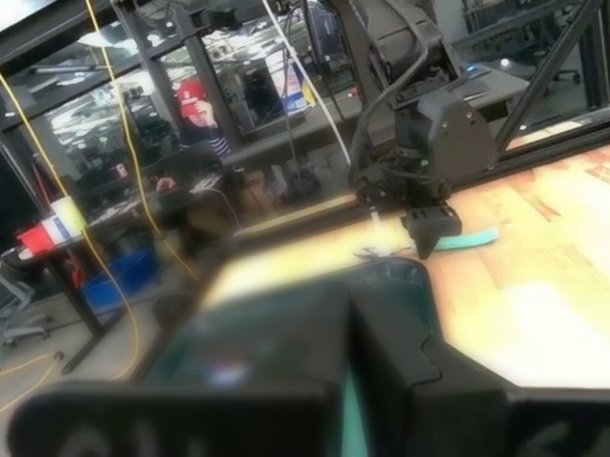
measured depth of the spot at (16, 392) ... 8.9 ft.
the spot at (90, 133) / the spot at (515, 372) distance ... 12.9 ft.
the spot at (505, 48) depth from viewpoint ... 11.2 ft.
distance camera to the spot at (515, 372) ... 1.1 ft.
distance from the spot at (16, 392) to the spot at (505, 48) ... 14.8 ft.
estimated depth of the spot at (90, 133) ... 11.7 ft.
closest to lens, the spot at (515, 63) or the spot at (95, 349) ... The spot at (95, 349).
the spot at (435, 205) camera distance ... 1.6 ft.
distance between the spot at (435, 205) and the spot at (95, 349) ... 9.9 ft.
